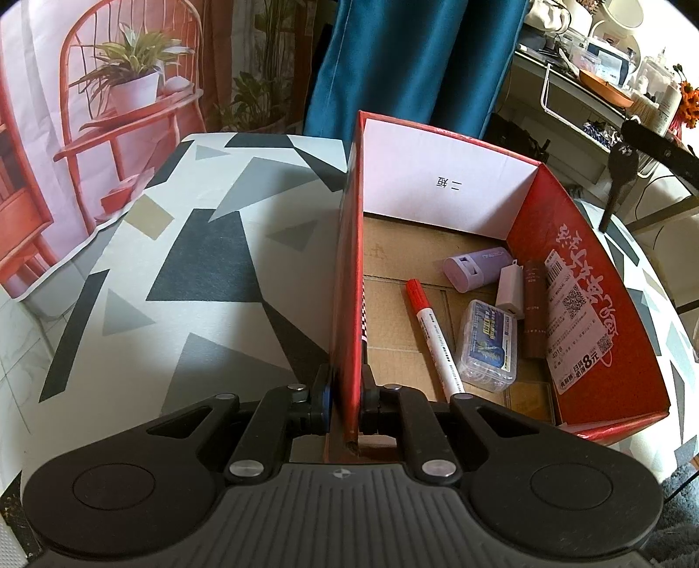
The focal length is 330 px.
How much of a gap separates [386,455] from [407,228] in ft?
1.024

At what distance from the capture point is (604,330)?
20.8cm

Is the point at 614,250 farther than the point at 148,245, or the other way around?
the point at 614,250

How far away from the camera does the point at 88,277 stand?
0.269 m

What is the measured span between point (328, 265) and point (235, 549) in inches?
11.93

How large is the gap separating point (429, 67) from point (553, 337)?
0.437m

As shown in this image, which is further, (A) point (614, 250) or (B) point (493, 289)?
(A) point (614, 250)

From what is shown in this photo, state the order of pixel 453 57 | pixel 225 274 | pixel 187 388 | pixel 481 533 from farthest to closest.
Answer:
pixel 453 57 → pixel 225 274 → pixel 187 388 → pixel 481 533

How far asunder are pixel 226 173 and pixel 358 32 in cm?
29.2

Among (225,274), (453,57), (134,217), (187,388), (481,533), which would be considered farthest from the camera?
(453,57)

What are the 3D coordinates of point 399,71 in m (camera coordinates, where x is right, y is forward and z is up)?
(0.086, 0.427, 0.360)

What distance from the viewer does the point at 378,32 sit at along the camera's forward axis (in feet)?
1.220

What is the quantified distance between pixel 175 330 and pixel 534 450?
27.4 centimetres

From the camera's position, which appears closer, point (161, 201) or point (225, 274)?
point (225, 274)

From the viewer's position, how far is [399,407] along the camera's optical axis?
9.3 cm

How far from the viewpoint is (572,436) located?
0.198 ft

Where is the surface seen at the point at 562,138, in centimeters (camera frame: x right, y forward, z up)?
(86.8, 97.9, 62.9)

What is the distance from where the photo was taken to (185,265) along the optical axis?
0.301 m

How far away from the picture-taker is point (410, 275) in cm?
33.4

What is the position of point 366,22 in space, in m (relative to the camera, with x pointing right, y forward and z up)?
(0.031, 0.354, 0.403)

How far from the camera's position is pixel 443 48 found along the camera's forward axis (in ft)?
1.284

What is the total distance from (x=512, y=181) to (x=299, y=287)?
27.7cm

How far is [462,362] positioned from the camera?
10.05 inches
